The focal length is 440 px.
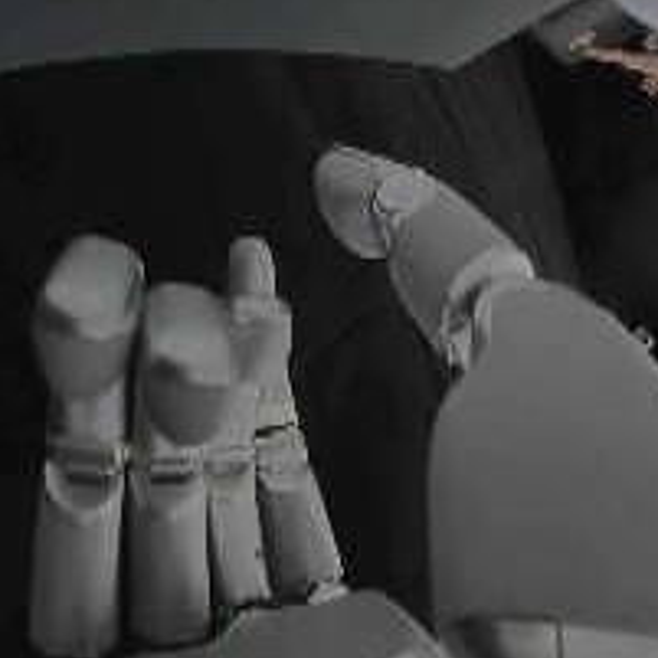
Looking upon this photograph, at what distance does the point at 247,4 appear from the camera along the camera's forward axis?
0.293m

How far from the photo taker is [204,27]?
291mm

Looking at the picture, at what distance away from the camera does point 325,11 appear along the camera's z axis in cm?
35.9

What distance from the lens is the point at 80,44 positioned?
0.227 meters

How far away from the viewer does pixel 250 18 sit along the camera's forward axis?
1.023 ft
